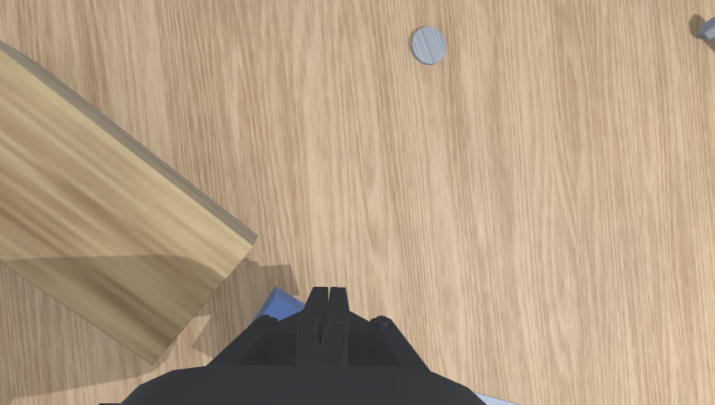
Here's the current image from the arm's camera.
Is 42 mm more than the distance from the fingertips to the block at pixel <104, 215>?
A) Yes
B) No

B

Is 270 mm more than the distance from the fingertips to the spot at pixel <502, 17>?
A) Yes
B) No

A

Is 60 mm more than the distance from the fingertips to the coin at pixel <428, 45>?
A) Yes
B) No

B

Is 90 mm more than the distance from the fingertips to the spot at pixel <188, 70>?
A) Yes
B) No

B

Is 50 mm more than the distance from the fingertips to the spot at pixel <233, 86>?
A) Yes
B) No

B

